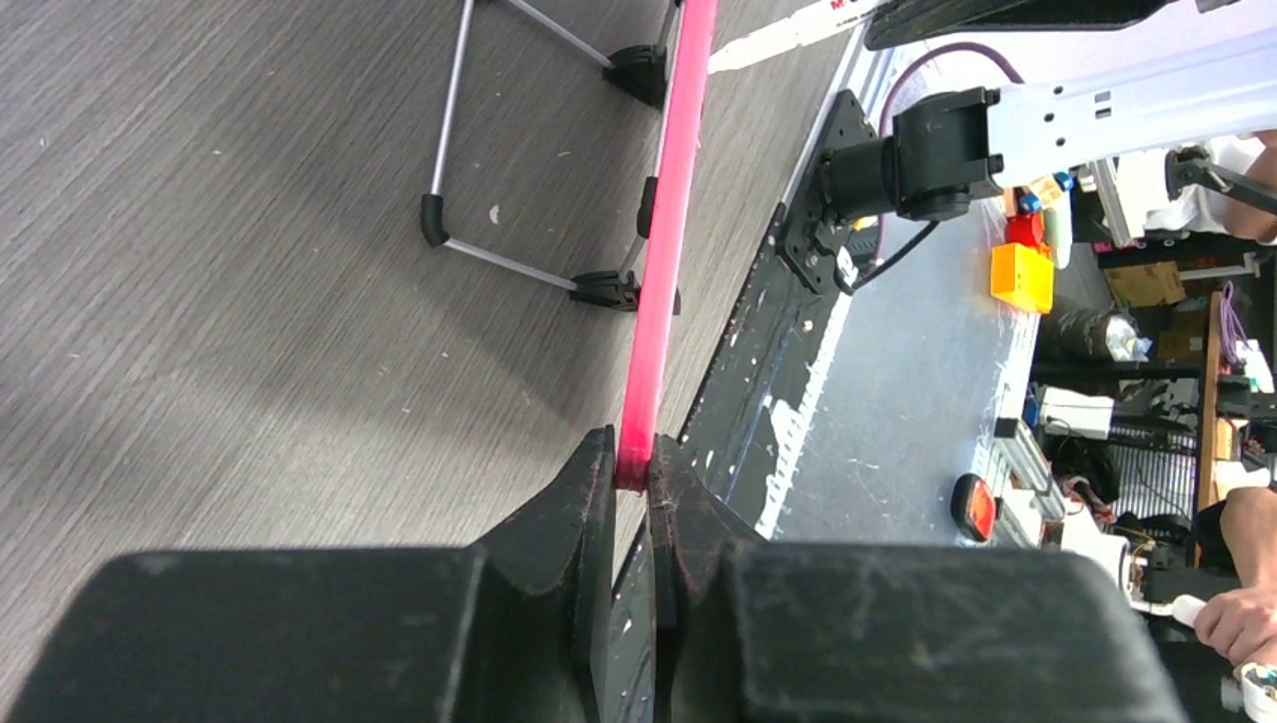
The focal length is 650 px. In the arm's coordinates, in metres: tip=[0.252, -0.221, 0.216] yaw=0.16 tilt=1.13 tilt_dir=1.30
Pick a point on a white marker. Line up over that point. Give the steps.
White marker: at (747, 48)
Spot straight below the gripper: (341, 433)
Gap right in the picture ≈ 0.048 m
Gap up in the picture ≈ 0.115 m
Picture right, in the arm's axes = (cos(yaw), sin(yaw)) = (cos(0.16), sin(0.16)) = (0.987, 0.159)
Picture up, in the arm's axes = (-sin(yaw), cos(yaw)) = (-0.159, 0.987)
Move = gap right × picture right + gap up × picture up = 0.048 × (0.987, 0.159) + 0.115 × (-0.159, 0.987) = (0.029, 0.121) m
New position = tip + move = (0.252, -0.221) + (0.029, 0.121) = (0.281, -0.100) m
Distance to move = √(0.029² + 0.121²) = 0.124 m
Lined up to begin with (within 0.02 m)? 0.124 ≥ 0.02, so no
